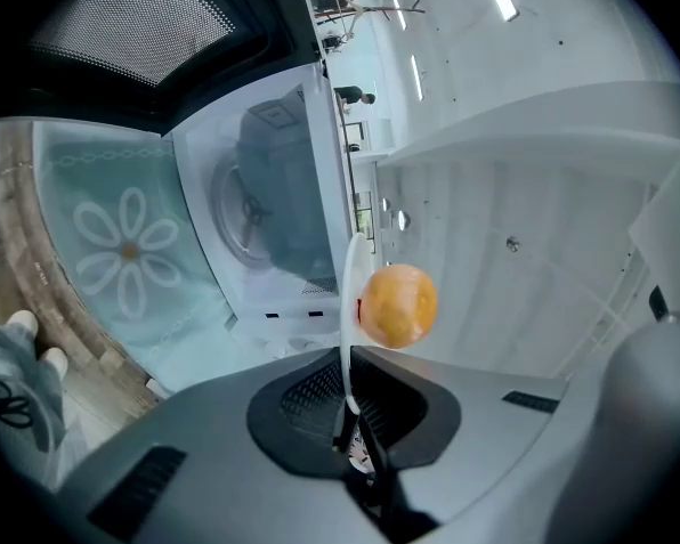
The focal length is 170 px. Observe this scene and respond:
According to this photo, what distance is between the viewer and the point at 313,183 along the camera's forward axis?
16.49 inches

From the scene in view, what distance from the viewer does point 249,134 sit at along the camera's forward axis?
10.17 inches

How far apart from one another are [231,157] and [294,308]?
29.4 centimetres

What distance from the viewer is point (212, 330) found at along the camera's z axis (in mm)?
249

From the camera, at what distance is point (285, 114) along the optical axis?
0.244 m

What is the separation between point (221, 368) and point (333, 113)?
1.351ft

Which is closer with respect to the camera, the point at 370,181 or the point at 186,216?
the point at 186,216

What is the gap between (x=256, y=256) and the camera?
12.73 inches

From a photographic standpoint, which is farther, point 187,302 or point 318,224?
point 318,224

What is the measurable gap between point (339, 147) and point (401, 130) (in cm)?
505.7

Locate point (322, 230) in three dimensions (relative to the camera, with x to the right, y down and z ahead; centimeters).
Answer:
(-5.0, -11.6, 47.6)

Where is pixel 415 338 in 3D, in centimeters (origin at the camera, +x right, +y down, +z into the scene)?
(6.3, 5.5, 13.1)

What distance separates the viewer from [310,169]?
0.400m

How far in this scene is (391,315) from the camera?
0.129 meters

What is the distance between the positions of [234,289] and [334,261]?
18.1 cm

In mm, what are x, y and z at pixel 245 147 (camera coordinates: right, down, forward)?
(-197, -257, 284)

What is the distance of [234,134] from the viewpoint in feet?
0.743

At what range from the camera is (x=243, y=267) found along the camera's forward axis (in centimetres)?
29.0

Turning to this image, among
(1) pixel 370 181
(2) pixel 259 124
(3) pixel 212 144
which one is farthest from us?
(1) pixel 370 181

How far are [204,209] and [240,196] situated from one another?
0.090 meters

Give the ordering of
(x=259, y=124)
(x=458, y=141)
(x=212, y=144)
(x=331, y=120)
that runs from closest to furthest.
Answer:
(x=331, y=120) < (x=212, y=144) < (x=259, y=124) < (x=458, y=141)

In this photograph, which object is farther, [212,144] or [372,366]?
[212,144]

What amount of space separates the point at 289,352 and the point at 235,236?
8.85 inches
